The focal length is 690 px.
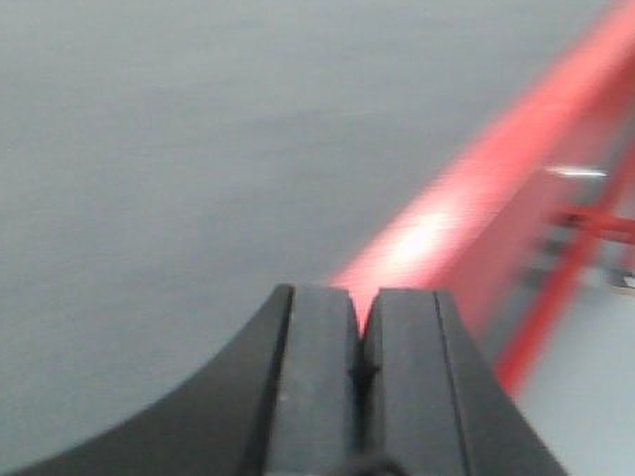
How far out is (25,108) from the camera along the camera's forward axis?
0.52 meters

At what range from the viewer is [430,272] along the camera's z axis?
33.5cm

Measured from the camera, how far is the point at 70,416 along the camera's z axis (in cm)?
27.8

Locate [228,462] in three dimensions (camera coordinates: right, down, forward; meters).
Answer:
(-0.009, 0.022, 0.072)

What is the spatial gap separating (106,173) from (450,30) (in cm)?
36.4

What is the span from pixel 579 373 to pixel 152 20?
983mm

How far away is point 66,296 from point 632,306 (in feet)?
4.38

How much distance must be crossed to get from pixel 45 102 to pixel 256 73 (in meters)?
0.16

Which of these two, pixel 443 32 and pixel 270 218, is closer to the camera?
pixel 270 218

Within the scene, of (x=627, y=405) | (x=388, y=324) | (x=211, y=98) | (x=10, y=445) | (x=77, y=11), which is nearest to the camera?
(x=388, y=324)

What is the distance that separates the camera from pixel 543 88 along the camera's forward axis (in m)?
0.51

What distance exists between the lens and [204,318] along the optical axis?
0.32 meters

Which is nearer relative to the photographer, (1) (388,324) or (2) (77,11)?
(1) (388,324)

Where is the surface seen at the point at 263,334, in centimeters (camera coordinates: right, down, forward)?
(-0.8, 1.4, 10.7)

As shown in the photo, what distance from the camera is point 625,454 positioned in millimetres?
1158

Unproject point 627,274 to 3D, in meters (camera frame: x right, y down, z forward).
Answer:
(0.677, 0.078, 1.529)

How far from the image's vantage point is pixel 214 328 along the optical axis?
0.31m

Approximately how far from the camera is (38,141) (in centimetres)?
47.9

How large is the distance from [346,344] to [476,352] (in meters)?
0.02

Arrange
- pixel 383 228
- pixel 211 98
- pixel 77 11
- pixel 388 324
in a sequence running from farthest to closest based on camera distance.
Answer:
pixel 77 11 > pixel 211 98 > pixel 383 228 > pixel 388 324

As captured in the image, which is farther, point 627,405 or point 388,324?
point 627,405

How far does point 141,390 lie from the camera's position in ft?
0.94
